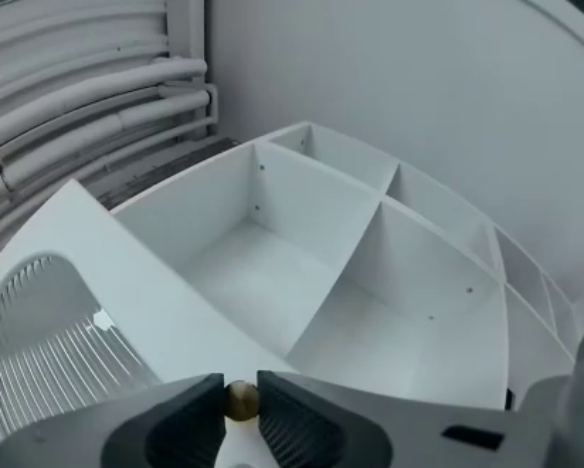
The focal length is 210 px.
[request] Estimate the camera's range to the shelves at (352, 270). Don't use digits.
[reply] fifty-seven centimetres
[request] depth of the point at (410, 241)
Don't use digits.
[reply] forty-five centimetres
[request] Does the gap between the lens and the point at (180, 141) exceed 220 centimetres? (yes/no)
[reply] no
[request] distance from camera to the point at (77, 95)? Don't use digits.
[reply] forty-three centimetres
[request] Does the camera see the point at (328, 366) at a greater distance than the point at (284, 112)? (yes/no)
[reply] no
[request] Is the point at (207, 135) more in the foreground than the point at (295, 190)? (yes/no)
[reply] no
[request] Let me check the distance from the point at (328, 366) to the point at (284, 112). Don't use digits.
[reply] one hundred twelve centimetres
